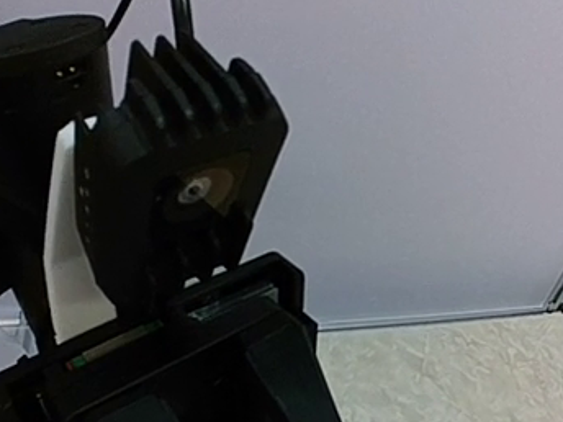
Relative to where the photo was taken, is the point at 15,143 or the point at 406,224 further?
the point at 406,224

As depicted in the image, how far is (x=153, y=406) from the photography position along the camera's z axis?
4.98 inches

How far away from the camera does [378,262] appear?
720mm

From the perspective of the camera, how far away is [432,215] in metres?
0.691

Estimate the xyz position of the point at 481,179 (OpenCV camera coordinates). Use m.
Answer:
(0.250, -0.043, 0.670)

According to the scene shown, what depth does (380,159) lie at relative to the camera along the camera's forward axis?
62.6 centimetres

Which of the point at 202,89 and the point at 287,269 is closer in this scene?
the point at 202,89

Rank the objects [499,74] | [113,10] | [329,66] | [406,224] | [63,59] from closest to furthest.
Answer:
[63,59] < [113,10] < [329,66] < [499,74] < [406,224]

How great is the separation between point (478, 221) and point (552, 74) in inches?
8.76

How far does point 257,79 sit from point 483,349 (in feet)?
2.304

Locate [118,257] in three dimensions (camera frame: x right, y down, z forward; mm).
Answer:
(-32, 8, 106)

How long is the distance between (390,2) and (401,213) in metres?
0.269

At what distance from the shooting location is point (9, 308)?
1.973ft

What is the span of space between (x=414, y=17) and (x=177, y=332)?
0.471m

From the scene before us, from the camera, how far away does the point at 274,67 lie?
1.759 feet

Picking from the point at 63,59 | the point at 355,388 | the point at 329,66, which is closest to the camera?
the point at 63,59

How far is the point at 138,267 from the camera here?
0.110m

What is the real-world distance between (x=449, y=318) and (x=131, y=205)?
0.777m

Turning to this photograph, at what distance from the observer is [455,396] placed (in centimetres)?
63.5

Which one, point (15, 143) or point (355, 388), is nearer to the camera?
point (15, 143)

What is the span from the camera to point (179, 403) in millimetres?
144

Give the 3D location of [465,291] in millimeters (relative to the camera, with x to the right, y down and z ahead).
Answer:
(273, 119, 792)

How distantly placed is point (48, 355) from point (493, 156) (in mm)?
615
